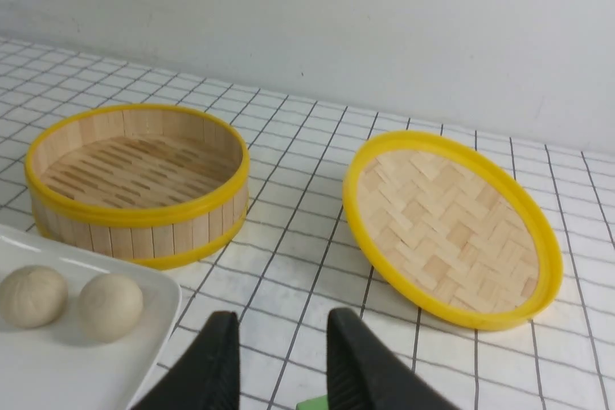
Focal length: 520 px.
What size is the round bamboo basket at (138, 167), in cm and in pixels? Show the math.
Real span ≈ 20.3 cm
Edge pixels: (26, 182), (247, 189)
Span in the image = √((247 − 26)² + (189 − 182)²) = 221 px
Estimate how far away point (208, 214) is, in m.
0.47
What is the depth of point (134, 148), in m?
0.59
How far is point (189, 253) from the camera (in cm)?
48.4
